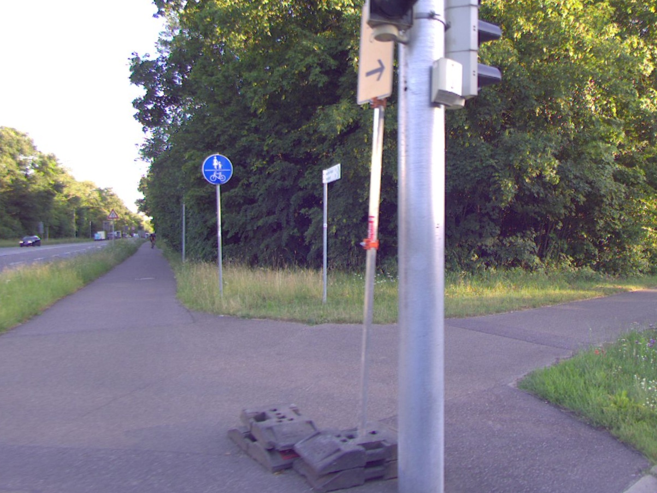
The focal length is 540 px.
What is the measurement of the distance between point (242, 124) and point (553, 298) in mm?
13193

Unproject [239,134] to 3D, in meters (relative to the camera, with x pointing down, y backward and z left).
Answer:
(-3.99, -20.31, 3.30)

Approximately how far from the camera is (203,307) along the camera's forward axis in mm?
10173

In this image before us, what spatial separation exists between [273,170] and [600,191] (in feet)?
36.3

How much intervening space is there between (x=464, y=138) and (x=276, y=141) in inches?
254

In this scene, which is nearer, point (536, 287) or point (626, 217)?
point (536, 287)

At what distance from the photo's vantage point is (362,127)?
45.9 ft

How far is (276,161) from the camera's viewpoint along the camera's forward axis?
59.6 ft

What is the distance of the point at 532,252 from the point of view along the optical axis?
15.4m

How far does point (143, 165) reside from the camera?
116 feet

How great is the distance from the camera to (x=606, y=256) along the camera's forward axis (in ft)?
58.8

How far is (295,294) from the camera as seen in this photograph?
35.7 feet

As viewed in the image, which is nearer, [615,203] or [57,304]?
[57,304]

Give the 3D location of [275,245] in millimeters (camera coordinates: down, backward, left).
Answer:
(-46, -17995, 1739)

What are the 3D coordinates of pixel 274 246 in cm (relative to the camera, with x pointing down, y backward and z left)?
(1, -1801, 175)

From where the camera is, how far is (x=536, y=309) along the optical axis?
1042 centimetres

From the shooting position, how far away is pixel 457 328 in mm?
8370

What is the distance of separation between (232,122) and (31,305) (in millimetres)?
11737

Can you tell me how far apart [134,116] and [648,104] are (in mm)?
21537

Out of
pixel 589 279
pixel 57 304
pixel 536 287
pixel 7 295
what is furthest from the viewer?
pixel 589 279

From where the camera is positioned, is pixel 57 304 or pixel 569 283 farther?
pixel 569 283

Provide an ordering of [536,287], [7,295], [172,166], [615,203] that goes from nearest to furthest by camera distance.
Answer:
[7,295] → [536,287] → [615,203] → [172,166]

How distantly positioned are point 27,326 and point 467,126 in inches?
448
